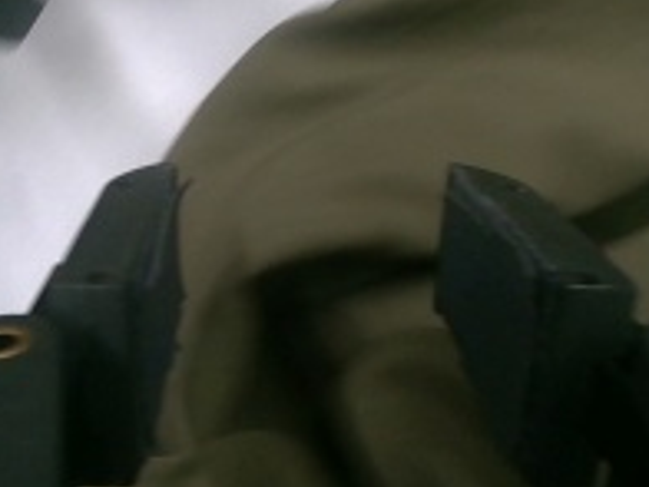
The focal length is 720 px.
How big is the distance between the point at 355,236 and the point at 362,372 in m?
0.03

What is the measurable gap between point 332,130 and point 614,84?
0.239 feet

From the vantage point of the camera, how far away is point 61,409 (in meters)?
0.06

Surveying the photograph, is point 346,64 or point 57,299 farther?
point 346,64

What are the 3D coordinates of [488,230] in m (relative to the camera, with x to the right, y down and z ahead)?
(0.020, -0.002, 0.090)

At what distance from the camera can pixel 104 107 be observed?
21.5 centimetres

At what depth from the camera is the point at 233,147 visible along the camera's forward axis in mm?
195

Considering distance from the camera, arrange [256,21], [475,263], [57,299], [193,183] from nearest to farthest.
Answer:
[57,299]
[475,263]
[193,183]
[256,21]

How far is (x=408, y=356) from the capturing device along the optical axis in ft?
0.55

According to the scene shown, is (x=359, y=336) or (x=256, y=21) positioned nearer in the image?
(x=359, y=336)

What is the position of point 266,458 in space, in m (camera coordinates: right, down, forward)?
(-0.013, 0.046, 0.158)

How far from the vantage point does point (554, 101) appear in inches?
7.37

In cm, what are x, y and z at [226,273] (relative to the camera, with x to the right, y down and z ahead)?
(-2.4, 0.7, 17.3)

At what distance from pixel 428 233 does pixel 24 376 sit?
121mm

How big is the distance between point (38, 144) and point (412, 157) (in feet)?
0.37

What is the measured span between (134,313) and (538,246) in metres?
0.04

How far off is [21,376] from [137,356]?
0.49 inches

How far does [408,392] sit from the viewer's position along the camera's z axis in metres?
0.16

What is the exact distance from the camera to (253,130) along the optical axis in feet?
0.64

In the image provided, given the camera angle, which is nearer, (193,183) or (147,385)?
(147,385)

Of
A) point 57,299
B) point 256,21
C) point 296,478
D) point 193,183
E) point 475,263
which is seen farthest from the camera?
point 256,21

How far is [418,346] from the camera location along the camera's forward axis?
0.17 meters

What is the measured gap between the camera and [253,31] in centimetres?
23.0
